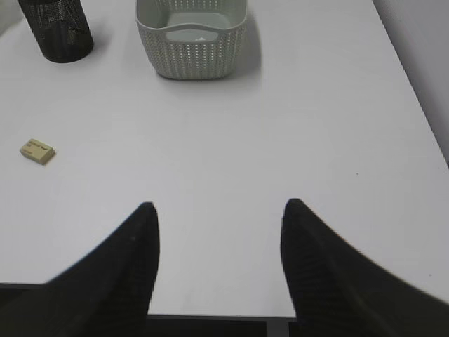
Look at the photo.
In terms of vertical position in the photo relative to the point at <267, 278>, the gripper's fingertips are further up.
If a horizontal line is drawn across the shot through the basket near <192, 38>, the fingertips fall below it.
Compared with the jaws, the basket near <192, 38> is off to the left.
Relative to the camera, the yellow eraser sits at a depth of 39.7 centimetres.
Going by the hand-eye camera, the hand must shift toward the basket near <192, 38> up.
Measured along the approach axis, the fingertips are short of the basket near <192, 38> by 36.9 centimetres.
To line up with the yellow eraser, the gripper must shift left.
